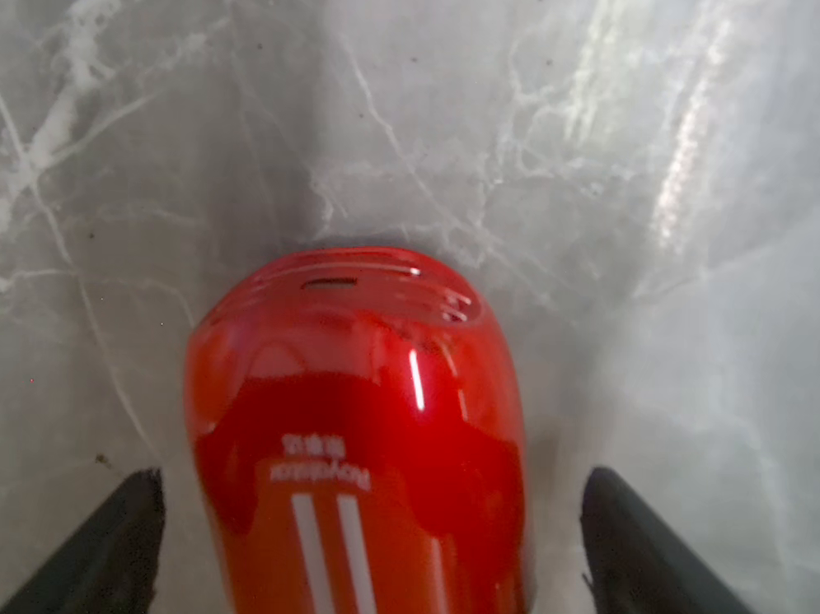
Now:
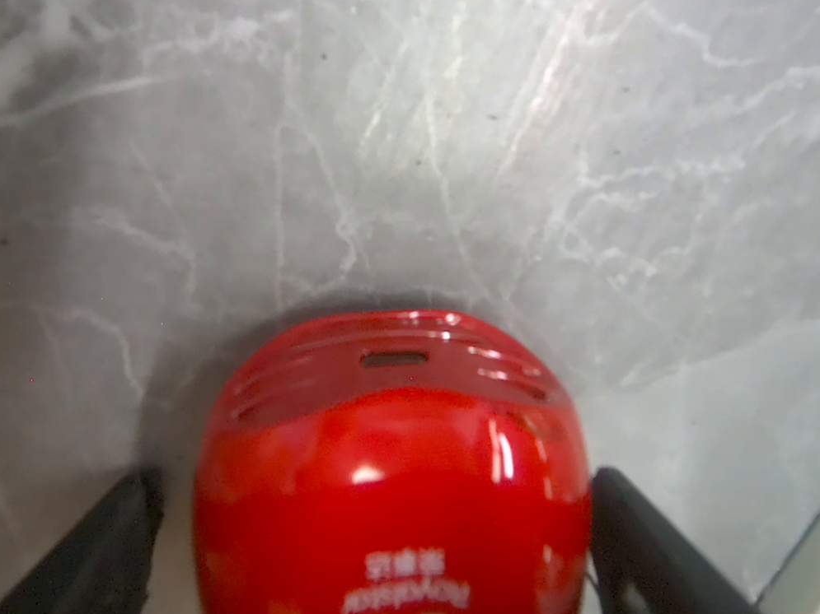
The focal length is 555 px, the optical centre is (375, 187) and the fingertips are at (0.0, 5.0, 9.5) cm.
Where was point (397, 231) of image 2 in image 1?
[361, 179]
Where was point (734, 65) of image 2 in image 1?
out of view
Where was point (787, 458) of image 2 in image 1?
out of view
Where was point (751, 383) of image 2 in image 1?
[803, 282]
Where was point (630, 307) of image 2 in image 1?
[616, 215]
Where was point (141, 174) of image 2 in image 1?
[161, 170]
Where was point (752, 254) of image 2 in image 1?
[754, 136]
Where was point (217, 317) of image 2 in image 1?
[240, 272]
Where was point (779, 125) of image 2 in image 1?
out of view
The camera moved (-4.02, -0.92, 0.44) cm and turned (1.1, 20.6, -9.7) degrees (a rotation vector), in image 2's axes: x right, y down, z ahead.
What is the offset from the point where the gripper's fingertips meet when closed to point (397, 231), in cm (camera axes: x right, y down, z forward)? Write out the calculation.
Match in image 1: (361, 179)
Lens distortion: small
Without the rotation = (361, 179) rotated by (-1.1, -20.6, 9.7) degrees = (152, 169)
Disparity in x = 152 - 397 = -245 px
Pixels from centre = 152 - 375 = -223 px
Depth = (focal length × move right - pixels from centre × move ahead) / disparity = (555 × (-4.02) - (-223) × 0.44) / (-245) = (-2231.1 - (-98.12)) / (-245) = -2132.98 / (-245) = 8.7 cm
Right of the camera = (x - centre x) × depth / focal length = (397 - 375) × 8.7 / 555 = 0.3 cm
Down from the camera = (y - centre y) × depth / focal length = (231 - 187) × 8.7 / 555 = 0.7 cm
From the fingertips = (right, down, depth) - fingertips = (0.3, 0.7, 8.7) - (0.0, 5.0, 9.5) = (0.3, -4.3, -0.8) cm
Would the fingertips close on that exact spot? no
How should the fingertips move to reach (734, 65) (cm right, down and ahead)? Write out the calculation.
Match in image 1: out of view, so can't triangulate
Depth by eye ≈ 8.4 cm
Right of the camera ≈ 5.5 cm
Down from the camera ≈ -1.7 cm
From the fingertips = (right, down, depth) - fingertips = (5.5, -1.7, 8.4) - (0.0, 5.0, 9.5) = (5.5, -6.7, -1.1) cm
Would the fingertips close on that exact spot? no
